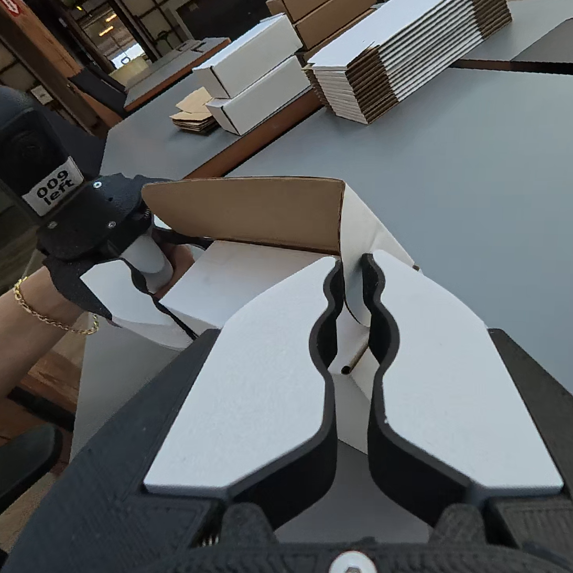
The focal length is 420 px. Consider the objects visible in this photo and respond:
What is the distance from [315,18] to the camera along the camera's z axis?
2.314 feet

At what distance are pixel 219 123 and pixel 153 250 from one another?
1.769 feet

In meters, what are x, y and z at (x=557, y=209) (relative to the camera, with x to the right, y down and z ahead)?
(0.194, -0.055, 0.272)

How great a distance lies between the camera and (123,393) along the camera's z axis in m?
0.414

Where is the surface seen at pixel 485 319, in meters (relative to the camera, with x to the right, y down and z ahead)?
(0.126, 0.020, 0.247)

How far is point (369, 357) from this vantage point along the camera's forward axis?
15.9 centimetres

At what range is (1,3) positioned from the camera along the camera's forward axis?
14.134ft

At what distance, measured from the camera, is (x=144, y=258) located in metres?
0.322

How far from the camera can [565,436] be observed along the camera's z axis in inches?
2.53

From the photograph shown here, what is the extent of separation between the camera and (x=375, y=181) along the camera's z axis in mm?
438

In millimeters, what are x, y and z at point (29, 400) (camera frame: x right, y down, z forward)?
(-432, 197, 818)

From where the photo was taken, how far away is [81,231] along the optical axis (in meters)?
0.307

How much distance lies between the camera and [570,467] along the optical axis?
0.060 metres

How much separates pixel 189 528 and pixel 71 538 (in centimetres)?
1.6
